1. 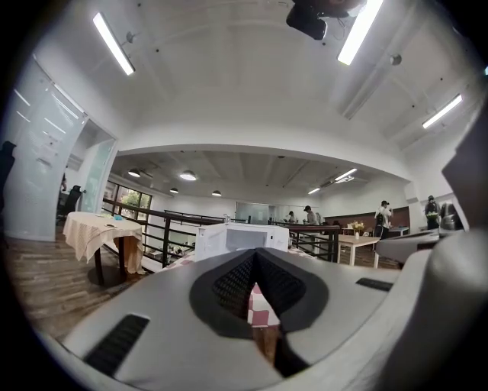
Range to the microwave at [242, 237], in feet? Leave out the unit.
3.3

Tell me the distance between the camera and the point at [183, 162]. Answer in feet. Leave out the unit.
12.4

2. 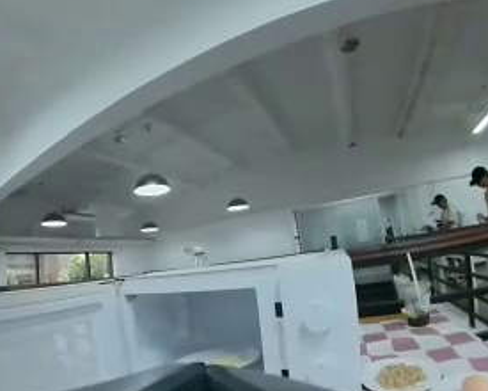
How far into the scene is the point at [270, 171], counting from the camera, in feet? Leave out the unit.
15.6

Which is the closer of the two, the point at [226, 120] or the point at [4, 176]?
point at [4, 176]

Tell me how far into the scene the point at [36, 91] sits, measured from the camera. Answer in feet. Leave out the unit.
7.0

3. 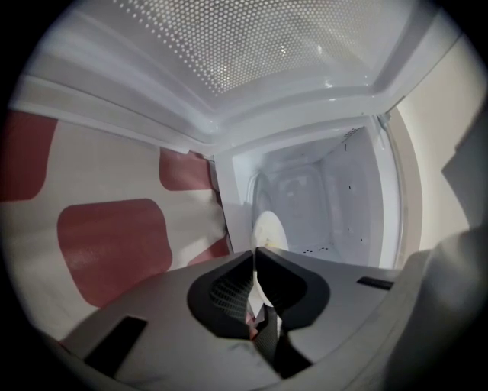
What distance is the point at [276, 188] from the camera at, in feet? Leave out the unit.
1.3

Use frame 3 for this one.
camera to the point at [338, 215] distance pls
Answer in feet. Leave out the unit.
0.9

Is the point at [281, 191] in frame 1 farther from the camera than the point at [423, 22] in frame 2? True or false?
True.

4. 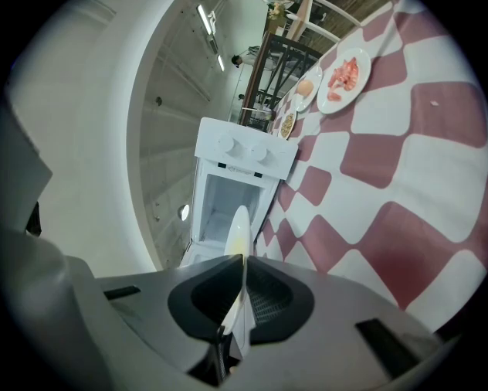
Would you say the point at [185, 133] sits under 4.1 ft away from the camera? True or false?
False.

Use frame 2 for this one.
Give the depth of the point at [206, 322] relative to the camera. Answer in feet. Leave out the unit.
2.2

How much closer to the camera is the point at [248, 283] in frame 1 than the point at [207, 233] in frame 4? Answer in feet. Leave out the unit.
1.3

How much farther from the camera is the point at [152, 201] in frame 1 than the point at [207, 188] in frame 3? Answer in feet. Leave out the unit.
14.7

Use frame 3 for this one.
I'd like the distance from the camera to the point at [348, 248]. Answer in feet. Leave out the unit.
0.7

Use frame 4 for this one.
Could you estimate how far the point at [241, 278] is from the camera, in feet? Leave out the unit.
0.3

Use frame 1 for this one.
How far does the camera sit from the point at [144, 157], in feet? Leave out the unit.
10.9

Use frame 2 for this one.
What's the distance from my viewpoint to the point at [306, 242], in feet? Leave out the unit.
15.1

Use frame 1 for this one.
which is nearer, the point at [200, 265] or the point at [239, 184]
point at [200, 265]

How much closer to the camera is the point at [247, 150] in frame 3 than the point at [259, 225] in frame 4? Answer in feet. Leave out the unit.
0.8

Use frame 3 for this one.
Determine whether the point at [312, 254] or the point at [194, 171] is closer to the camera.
point at [194, 171]

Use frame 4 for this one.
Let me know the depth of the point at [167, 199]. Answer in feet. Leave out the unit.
10.5

